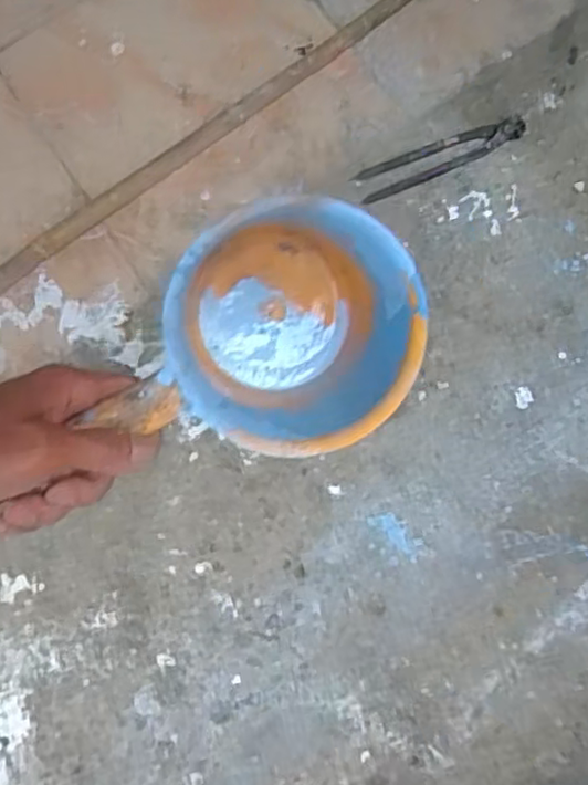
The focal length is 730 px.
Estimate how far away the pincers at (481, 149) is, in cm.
93.6
